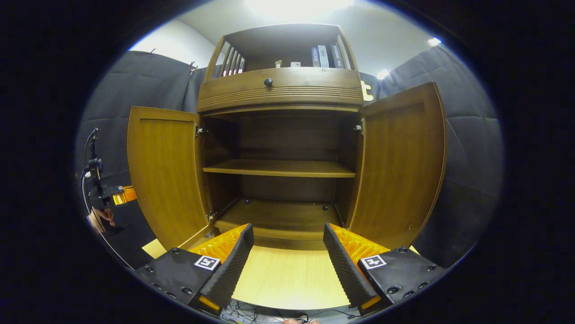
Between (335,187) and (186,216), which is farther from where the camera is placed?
(335,187)

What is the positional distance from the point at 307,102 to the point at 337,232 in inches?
14.74

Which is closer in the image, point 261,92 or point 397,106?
point 397,106

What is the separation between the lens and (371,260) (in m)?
0.061

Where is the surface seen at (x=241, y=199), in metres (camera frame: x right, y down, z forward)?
(-0.278, 0.228, 0.799)

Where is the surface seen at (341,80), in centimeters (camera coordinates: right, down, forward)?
(15.9, -29.1, 34.2)

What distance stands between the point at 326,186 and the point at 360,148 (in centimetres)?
43.2

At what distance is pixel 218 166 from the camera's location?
1.620 feet

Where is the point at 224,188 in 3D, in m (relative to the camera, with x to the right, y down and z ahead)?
(-0.308, 0.126, 0.636)

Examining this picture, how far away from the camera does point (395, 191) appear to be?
0.216 meters

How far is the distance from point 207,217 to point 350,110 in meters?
0.670

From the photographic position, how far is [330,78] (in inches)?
13.56

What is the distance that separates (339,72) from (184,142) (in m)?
0.544

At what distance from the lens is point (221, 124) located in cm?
56.7

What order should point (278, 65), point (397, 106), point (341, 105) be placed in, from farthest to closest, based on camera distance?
point (278, 65) → point (341, 105) → point (397, 106)

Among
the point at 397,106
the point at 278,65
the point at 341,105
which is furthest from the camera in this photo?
the point at 278,65

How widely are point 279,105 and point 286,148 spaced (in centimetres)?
38.8

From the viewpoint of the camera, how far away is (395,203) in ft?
0.693

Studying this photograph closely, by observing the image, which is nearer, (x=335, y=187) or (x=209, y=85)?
(x=209, y=85)

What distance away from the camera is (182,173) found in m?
0.363

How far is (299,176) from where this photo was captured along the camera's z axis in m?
0.429

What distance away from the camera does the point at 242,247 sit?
0.108 metres

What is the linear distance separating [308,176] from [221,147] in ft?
1.359
